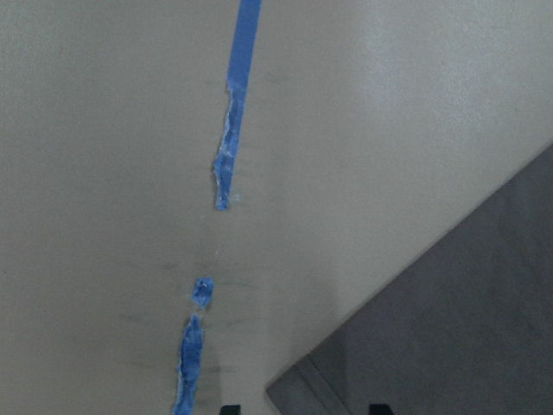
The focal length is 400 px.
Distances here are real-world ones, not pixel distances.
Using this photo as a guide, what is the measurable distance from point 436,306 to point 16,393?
0.589ft

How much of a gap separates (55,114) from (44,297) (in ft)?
0.259

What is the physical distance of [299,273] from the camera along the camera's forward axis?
0.177 metres

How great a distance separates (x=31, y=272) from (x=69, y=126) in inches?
2.53

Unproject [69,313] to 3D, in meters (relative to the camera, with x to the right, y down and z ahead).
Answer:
(-0.086, 0.043, 0.166)

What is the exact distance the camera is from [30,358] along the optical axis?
0.162 m

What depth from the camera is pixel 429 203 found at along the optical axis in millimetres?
187

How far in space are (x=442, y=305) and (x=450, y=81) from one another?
108mm

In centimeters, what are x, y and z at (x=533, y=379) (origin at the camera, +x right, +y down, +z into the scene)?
(11.5, 7.6, 17.9)

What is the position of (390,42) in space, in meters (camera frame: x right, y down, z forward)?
(0.055, -0.082, 0.197)

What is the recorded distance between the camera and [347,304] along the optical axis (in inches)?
6.97

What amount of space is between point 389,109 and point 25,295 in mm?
180

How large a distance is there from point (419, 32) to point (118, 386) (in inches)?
8.37

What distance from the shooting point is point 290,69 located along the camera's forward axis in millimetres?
190

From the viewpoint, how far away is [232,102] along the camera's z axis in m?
0.185

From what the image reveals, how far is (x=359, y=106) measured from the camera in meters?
0.190

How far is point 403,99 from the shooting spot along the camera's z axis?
0.193 meters

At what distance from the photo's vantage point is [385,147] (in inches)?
7.44
